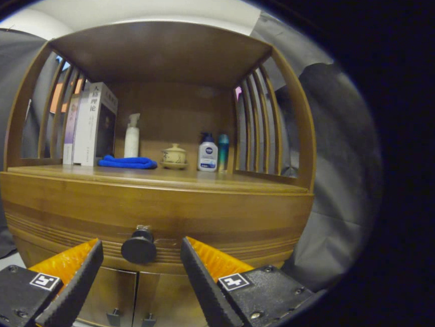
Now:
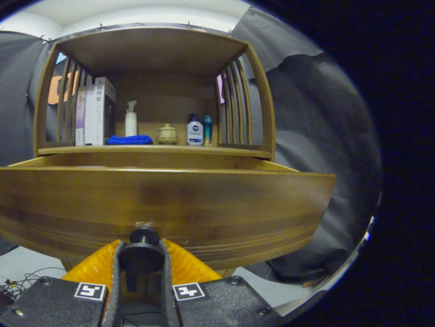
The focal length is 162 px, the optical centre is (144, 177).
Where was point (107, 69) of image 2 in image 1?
[109, 74]
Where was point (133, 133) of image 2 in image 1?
[133, 153]
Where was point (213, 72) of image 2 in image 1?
[231, 81]
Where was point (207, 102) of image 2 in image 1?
[224, 119]
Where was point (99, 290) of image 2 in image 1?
on the gripper
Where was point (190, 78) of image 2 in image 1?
[204, 90]
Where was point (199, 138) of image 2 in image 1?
[213, 162]
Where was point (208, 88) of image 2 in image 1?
[225, 101]
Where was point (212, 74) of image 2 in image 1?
[231, 84]
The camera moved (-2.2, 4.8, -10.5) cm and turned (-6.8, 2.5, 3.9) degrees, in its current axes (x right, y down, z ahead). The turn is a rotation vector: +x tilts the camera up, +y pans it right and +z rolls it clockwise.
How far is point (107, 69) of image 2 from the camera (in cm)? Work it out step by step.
Match in image 1: (109, 74)
Lens distortion: too large to triangulate
Depth ≈ 50.5 cm
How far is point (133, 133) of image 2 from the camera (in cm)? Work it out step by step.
Match in image 1: (133, 153)
Lens distortion: too large to triangulate
Depth ≈ 58.1 cm
